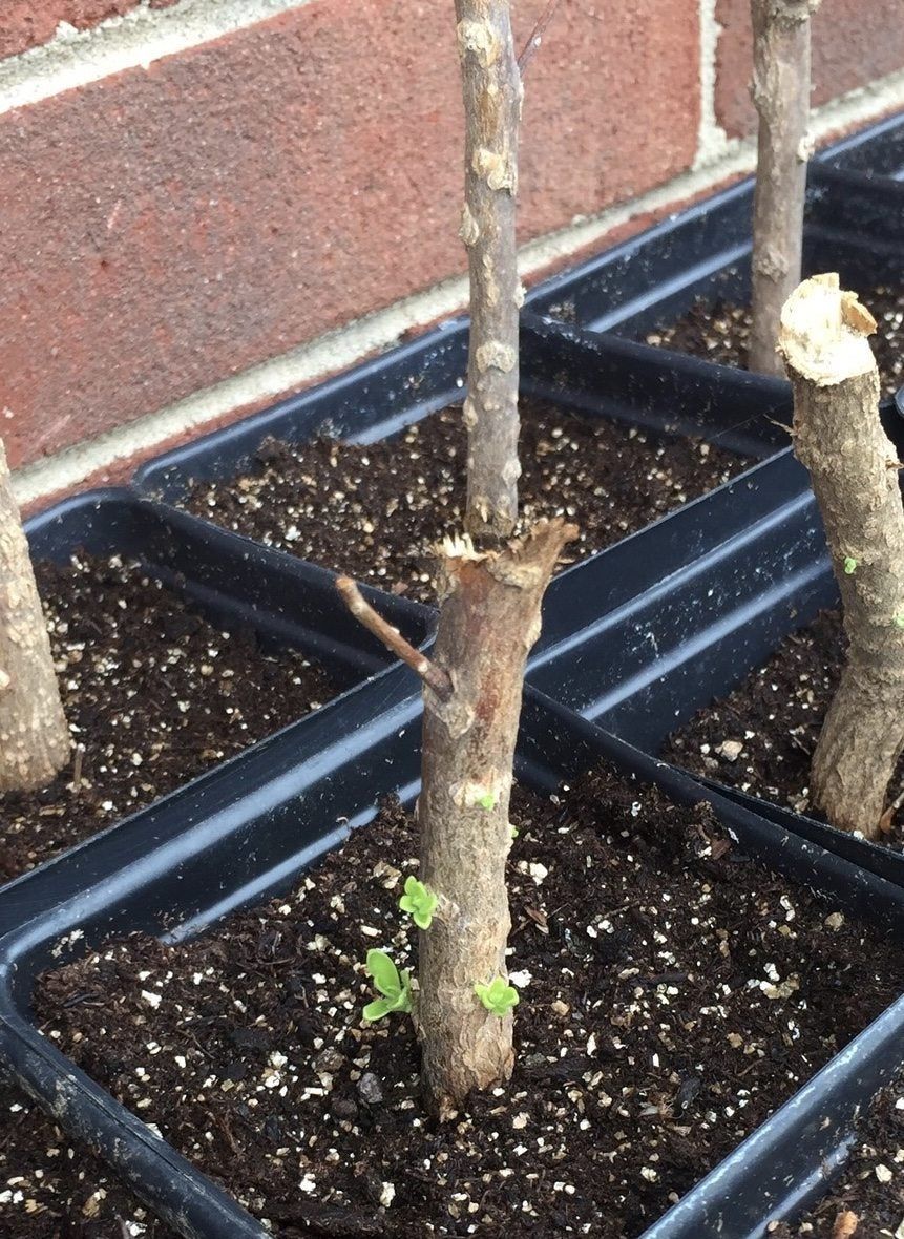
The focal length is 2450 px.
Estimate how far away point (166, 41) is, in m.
0.434
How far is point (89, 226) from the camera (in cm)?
43.4
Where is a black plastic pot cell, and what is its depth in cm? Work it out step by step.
Location: (442, 384)
Edge pixels: (135, 479), (779, 384)
Span in pixels = √((779 − 135)² + (479 − 384)²) = 651 px
Real span ≈ 12.9 cm
Distance = focal length × real span ÷ span in pixels = 2450 × 12.9 ÷ 651 = 48.5 cm
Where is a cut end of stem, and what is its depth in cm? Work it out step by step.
Location: (826, 332)
Edge pixels: (810, 279), (840, 382)
Span in pixels = √((840 − 810)² + (382 − 279)²) = 107 px
Real span ≈ 1.4 cm
Distance = focal length × real span ÷ span in pixels = 2450 × 1.4 ÷ 107 = 32.1 cm
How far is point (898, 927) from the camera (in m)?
0.350
